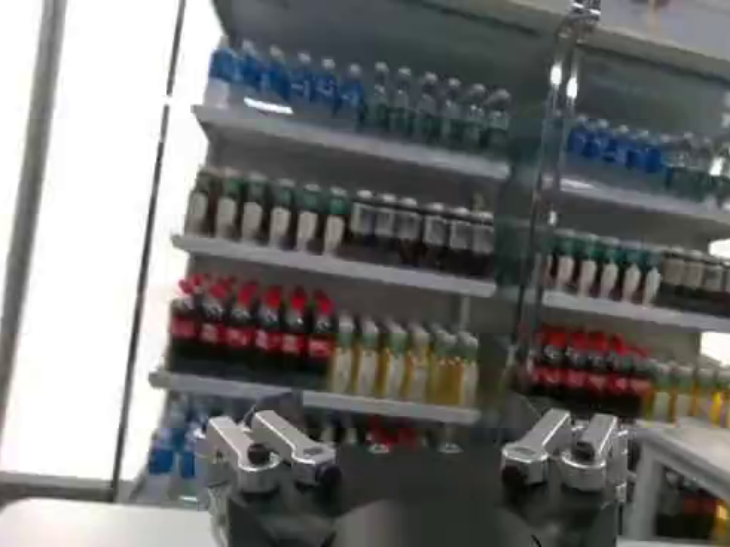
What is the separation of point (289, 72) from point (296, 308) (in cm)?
64.9

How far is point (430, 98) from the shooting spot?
4.618 feet

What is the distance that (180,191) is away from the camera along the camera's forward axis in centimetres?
138.4

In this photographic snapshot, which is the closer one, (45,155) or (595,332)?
(595,332)

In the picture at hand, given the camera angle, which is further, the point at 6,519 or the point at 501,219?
the point at 501,219

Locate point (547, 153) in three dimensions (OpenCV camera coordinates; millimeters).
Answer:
(476, -311, 1264)

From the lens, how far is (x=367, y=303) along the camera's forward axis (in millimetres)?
1675

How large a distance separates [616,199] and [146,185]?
1617mm

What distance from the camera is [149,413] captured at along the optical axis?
153.6cm

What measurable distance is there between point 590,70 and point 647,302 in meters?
0.719

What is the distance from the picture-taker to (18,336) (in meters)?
1.790

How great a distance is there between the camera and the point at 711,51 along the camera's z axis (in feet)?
4.196

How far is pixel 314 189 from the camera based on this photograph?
134.8cm

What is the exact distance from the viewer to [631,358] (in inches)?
57.27

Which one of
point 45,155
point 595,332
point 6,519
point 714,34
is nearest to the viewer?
point 6,519

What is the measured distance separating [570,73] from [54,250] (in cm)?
181.1

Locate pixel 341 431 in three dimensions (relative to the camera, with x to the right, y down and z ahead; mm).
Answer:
(-69, 468, 1447)

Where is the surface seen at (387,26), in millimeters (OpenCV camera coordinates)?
(65, -712, 1413)

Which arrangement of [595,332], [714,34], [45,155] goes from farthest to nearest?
[45,155] → [595,332] → [714,34]

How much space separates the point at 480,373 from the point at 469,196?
57.9 centimetres

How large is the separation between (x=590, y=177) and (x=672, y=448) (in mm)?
797

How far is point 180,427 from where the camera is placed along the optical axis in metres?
1.347

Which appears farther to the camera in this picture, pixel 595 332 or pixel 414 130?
pixel 595 332
